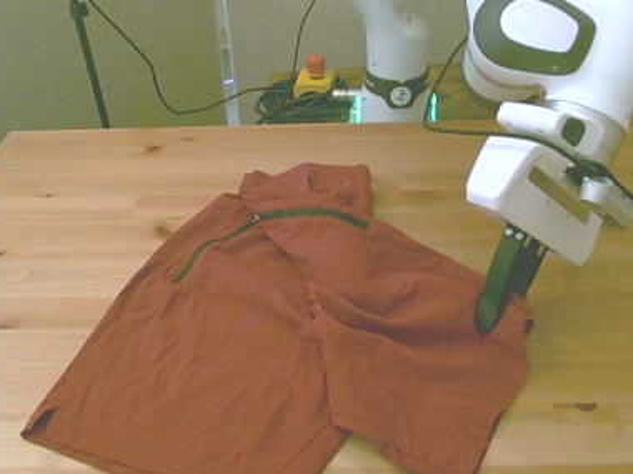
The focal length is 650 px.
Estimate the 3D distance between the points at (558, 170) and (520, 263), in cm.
9.3
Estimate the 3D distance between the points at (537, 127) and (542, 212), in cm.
8.4
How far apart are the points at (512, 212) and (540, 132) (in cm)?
7.3
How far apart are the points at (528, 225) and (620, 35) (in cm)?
19.3
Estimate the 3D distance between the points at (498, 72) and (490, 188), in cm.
13.4
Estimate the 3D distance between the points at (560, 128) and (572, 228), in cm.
12.9
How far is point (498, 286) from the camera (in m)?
0.611
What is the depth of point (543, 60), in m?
0.599
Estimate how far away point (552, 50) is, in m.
0.594
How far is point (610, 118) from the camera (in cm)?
59.2
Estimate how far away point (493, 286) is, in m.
0.615
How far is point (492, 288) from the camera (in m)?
0.616
